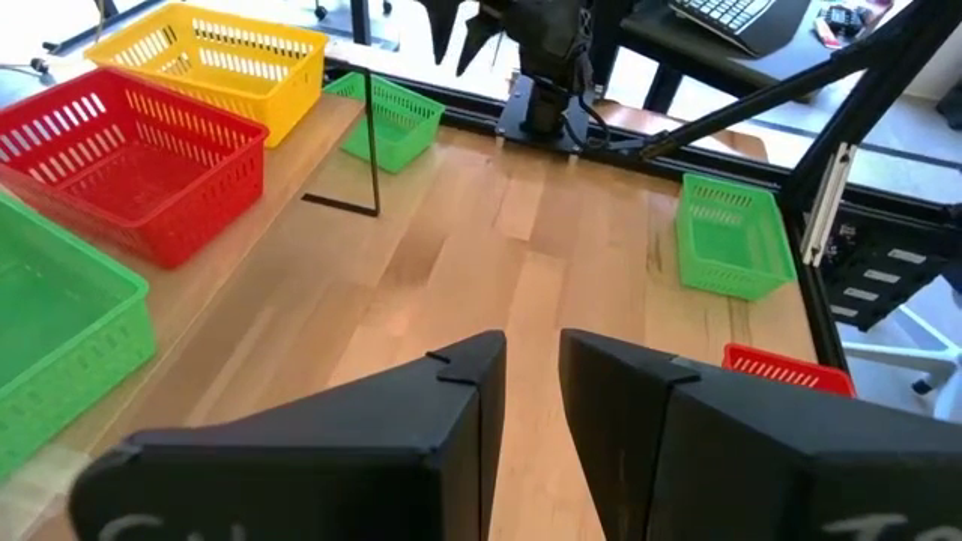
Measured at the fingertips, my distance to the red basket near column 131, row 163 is 408 mm.
